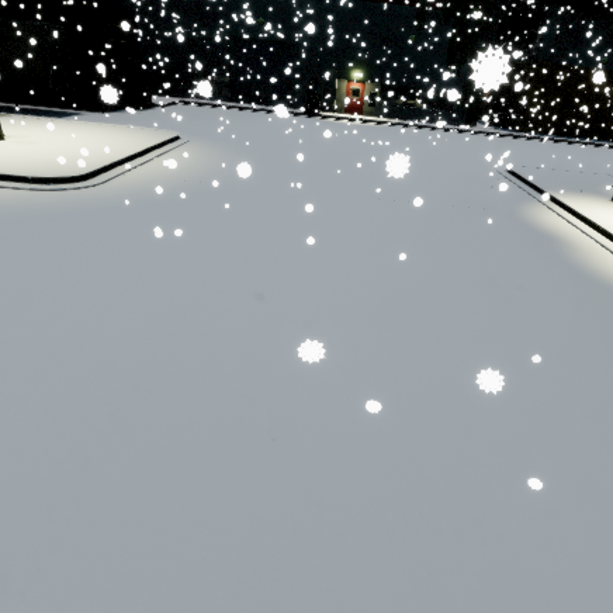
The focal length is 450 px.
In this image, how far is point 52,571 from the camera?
11.8 feet

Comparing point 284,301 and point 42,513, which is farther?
point 284,301

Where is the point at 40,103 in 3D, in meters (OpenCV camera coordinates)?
(-15.16, -11.52, 28.93)

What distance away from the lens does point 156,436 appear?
501 centimetres

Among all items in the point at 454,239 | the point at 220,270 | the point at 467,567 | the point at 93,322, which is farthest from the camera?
the point at 454,239

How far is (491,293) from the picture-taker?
350 inches

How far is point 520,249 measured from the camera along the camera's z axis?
37.6ft

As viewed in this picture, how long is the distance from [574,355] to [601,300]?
2821 mm

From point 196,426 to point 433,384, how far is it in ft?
10.3

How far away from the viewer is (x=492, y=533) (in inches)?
155

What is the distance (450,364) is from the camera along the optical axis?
21.3ft

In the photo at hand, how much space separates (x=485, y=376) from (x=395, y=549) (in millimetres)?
2367

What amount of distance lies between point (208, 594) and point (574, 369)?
19.5ft

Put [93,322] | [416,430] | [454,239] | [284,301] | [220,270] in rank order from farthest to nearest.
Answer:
1. [454,239]
2. [220,270]
3. [284,301]
4. [93,322]
5. [416,430]

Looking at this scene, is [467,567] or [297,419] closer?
[467,567]

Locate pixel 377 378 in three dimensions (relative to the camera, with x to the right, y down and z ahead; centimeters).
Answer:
(101, 102, 610)

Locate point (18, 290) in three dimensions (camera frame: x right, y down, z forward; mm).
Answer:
(-4704, -212, 8015)

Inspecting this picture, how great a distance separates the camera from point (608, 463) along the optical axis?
476 centimetres

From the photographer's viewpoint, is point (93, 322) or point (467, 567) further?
point (93, 322)

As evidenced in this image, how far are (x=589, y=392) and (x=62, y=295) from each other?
27.5 feet

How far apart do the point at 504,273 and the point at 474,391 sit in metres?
4.91

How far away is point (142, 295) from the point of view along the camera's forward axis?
803 centimetres

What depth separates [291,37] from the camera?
36448mm
